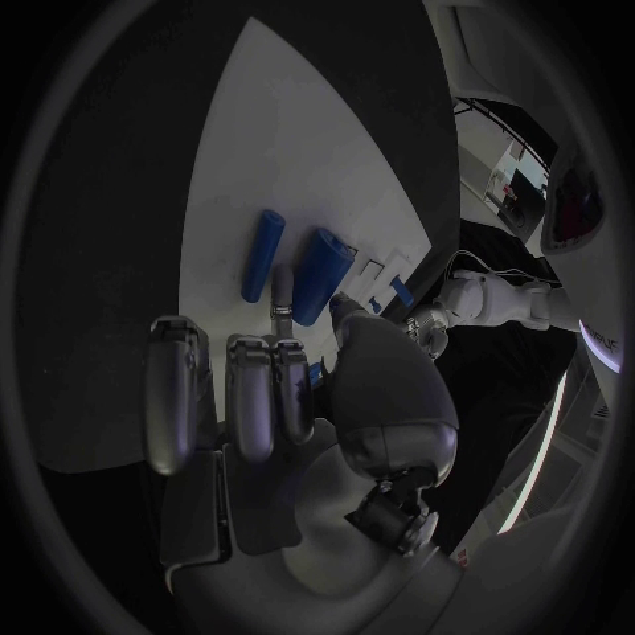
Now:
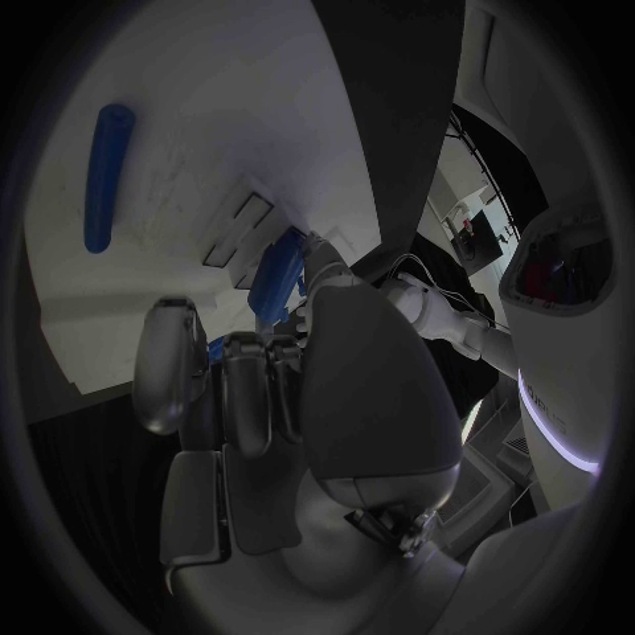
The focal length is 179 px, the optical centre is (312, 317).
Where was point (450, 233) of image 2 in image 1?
[495, 207]
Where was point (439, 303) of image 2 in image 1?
[499, 286]
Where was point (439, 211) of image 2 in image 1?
[478, 188]
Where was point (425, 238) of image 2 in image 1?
[473, 222]
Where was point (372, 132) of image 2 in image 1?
[404, 172]
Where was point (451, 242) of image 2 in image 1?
[498, 216]
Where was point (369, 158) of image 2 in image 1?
[407, 189]
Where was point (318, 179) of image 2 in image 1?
[377, 220]
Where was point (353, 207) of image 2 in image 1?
[404, 228]
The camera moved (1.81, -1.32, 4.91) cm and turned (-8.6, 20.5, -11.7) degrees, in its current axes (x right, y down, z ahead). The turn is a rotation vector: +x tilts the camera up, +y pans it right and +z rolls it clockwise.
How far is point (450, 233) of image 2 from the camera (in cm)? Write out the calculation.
In image 1: (495, 207)
Lens distortion: too large to triangulate
Depth by eye ≈ 125.3 cm
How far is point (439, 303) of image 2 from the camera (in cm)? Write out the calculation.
In image 1: (499, 286)
Lens distortion: too large to triangulate
Depth by eye ≈ 41.7 cm
